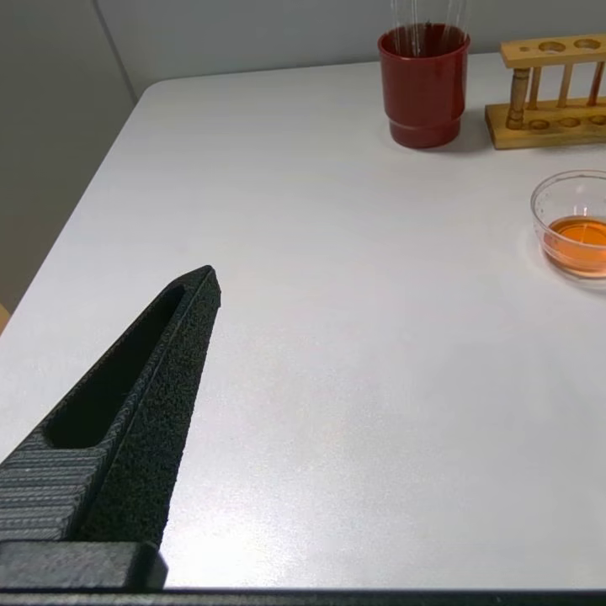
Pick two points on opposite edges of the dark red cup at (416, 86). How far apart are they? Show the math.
Actual span ~ 7.3 cm
Edges: (383, 90), (464, 82)
Apparent span = sqrt((464 - 383)**2 + (90 - 82)**2) = 81 px
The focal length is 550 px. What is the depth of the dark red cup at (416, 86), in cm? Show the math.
Depth = focal length * actual span / apparent span = 550 * 7.3 / 81 = 49.6 cm
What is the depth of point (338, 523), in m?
0.278
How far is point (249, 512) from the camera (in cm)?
28.5
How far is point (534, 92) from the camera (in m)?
0.489
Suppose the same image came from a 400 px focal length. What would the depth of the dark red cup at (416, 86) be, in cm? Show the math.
Depth = focal length * actual span / apparent span = 400 * 7.3 / 81 = 36.0 cm
